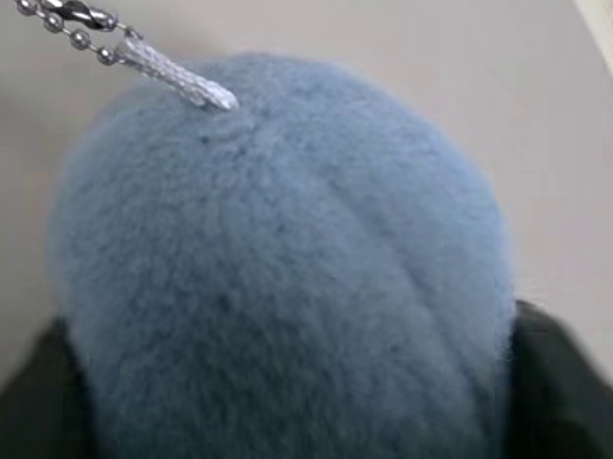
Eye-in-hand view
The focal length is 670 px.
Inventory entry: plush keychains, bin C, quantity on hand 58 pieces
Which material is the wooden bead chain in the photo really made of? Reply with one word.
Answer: Metal
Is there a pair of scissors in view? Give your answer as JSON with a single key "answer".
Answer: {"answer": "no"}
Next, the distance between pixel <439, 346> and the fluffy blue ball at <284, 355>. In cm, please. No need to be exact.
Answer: 2 centimetres
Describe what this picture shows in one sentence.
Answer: A fuzzy, rounded blue plush item with a pale cord loop and a metal bead chain at its top sits in front of a plain greyish surface, with blurry dark shapes at the lower left and right edges.
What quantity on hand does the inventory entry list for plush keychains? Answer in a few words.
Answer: 58 pieces
